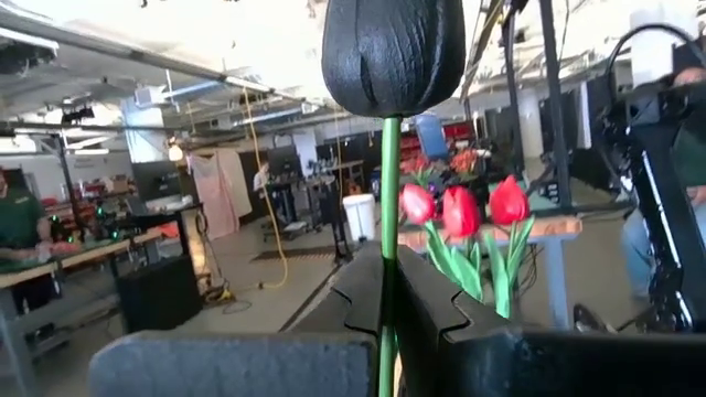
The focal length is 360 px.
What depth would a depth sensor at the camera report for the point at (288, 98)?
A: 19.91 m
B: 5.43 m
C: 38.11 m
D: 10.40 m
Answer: B
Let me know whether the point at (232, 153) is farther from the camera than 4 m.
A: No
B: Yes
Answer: B
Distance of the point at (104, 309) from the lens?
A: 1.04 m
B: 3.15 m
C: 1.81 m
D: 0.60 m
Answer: B
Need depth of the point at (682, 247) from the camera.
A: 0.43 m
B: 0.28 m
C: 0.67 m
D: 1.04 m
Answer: A
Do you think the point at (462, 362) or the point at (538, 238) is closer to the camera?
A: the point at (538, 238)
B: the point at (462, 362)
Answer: B
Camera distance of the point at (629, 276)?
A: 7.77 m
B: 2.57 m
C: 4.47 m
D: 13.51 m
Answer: B
